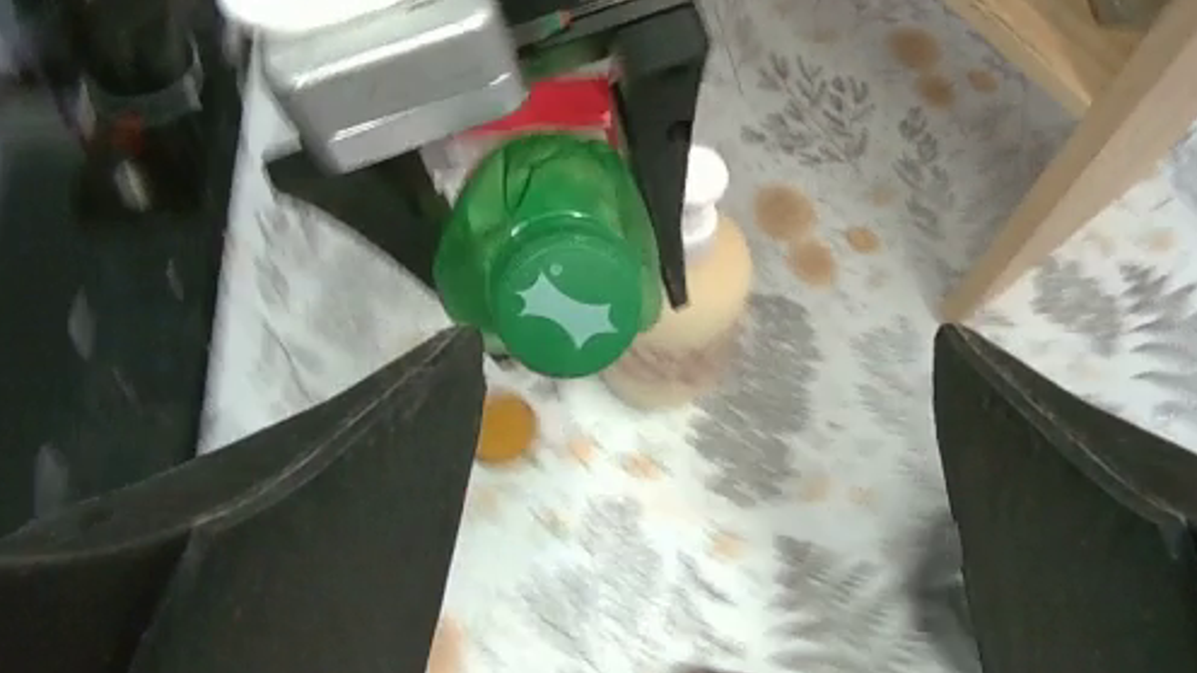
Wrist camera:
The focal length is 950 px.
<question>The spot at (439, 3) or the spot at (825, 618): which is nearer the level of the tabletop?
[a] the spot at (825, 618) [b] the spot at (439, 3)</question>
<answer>[a]</answer>
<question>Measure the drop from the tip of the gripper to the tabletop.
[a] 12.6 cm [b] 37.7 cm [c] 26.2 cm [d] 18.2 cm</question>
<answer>[b]</answer>
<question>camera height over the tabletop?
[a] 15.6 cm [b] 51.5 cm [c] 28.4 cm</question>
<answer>[b]</answer>
